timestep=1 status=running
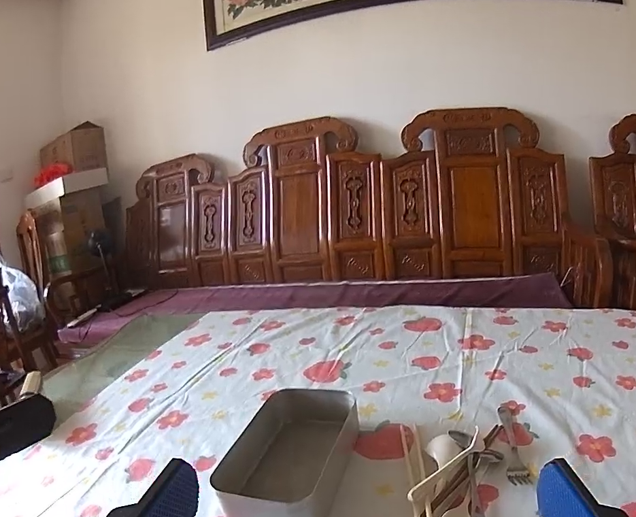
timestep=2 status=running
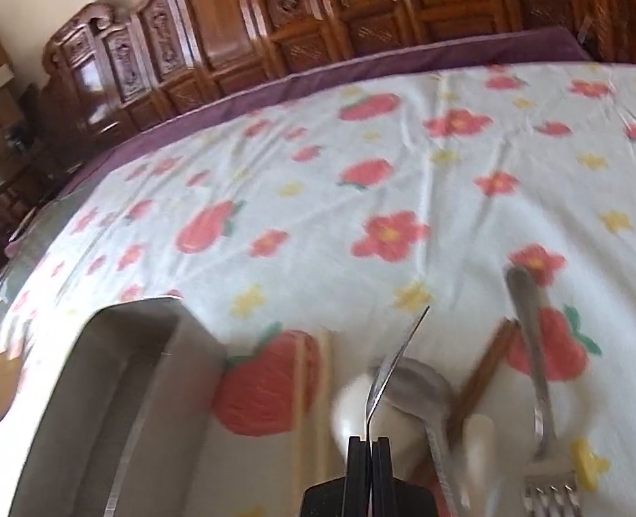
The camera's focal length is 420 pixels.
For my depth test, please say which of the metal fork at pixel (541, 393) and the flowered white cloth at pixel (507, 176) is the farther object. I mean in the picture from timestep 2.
flowered white cloth
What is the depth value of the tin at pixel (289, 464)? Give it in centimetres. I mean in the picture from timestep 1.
46.8
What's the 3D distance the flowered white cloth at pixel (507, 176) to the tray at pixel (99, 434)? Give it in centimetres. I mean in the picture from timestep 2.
38.7
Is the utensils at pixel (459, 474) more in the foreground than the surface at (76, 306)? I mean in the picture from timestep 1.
yes
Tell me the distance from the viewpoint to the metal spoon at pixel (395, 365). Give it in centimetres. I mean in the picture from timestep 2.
20.7
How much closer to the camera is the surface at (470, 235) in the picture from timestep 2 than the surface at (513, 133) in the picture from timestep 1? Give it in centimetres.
113.1
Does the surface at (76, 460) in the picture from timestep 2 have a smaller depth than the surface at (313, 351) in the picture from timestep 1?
yes
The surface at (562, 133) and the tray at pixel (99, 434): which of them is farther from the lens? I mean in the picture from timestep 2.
surface at (562, 133)
